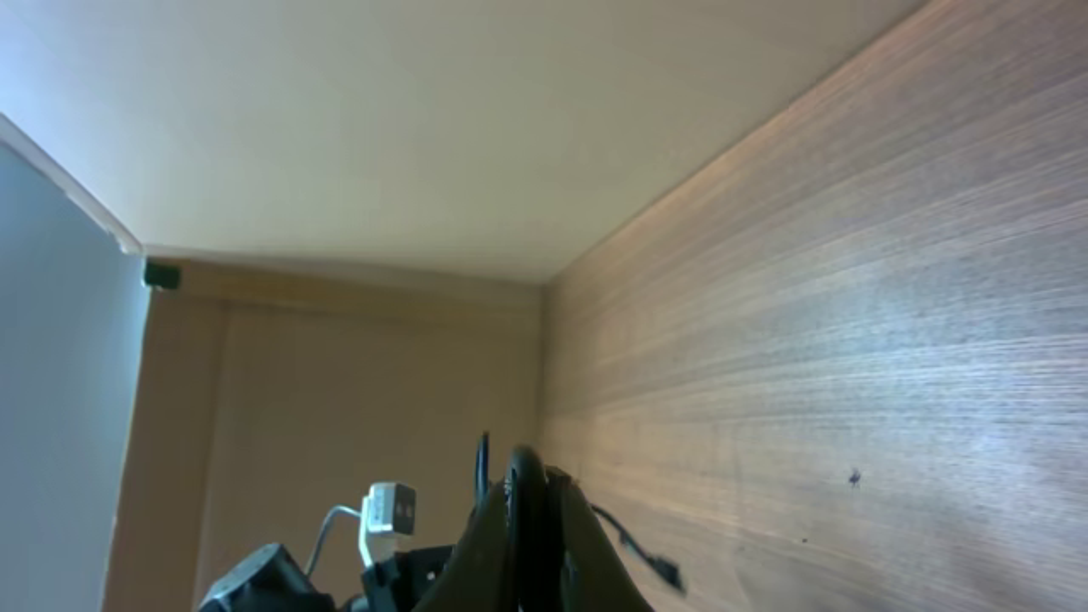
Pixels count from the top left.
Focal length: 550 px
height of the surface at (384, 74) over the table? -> ~13.8 inches
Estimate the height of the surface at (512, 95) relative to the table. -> ~9.3 inches
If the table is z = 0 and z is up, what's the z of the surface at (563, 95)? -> ~7.5 inches
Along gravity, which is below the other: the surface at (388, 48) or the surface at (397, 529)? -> the surface at (397, 529)
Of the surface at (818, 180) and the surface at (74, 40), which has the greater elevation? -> the surface at (74, 40)
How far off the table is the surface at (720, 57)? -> ~3.5 inches
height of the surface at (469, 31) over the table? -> ~11.3 inches
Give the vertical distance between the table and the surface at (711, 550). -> ~0.0 inches
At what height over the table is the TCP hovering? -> ~11.8 inches
